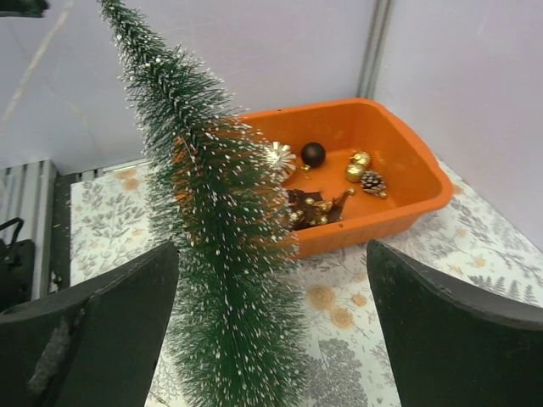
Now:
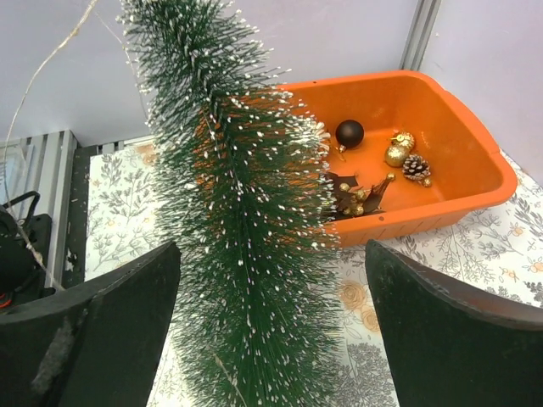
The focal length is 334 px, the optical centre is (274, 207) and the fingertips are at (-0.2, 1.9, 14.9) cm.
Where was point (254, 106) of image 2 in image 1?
[222, 137]
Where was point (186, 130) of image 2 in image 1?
[172, 156]
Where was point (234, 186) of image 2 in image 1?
[210, 195]
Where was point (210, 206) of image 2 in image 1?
[193, 210]
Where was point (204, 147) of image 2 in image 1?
[187, 167]
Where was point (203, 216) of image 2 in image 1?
[185, 224]
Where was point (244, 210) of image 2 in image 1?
[219, 214]
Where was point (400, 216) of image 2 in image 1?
[357, 223]
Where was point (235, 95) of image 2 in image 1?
[208, 130]
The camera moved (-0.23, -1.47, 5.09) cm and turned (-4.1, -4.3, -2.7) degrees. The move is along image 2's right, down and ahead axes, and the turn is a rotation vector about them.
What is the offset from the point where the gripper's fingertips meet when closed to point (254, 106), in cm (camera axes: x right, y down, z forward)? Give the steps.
Match in image 1: (222, 137)
Lens distortion: small
Corrected for the turn = (222, 137) rotated by (4.1, 4.3, 2.7) degrees = (251, 111)
Disparity in y = 111 - 106 = 5 px, too small to triangulate
Depth by eye ≈ 15.2 cm
Right of the camera = (x - centre x) · depth / focal length = (254 - 274) · 15.2 / 334 = -0.9 cm
Down from the camera = (y - centre y) · depth / focal length = (106 - 207) · 15.2 / 334 = -4.6 cm
From the fingertips = (right, down, depth) - fingertips = (-0.9, -4.6, 15.2) - (-0.2, 1.9, 14.9) = (-0.7, -6.5, 0.3) cm
If I closed now, would that point be between the fingertips? no
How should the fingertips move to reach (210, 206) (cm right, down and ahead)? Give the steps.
Match in image 1: (193, 210)
Lens distortion: small
Corrected for the turn = (193, 210) rotated by (4.1, 4.3, 2.7) degrees = (219, 183)
Disparity in y = 183 - 206 = -23 px
Pixels from centre = 183 - 207 = -24 px
Depth = (focal length · move down - pixels from centre · move ahead) / disparity = (334 · (-1.47) - (-24) · 5.09) / (-23) = (-490.98 - (-122.16)) / (-23) = -368.82 / (-23) = 16.0 cm
Right of the camera = (x - centre x) · depth / focal length = (210 - 274) · 16.0 / 334 = -3.1 cm
Down from the camera = (y - centre y) · depth / focal length = (206 - 207) · 16.0 / 334 = 0.0 cm
From the fingertips = (right, down, depth) - fingertips = (-3.1, 0.0, 16.0) - (-0.2, 1.9, 14.9) = (-2.9, -1.9, 1.1) cm
If I closed now, would that point be between the fingertips? no
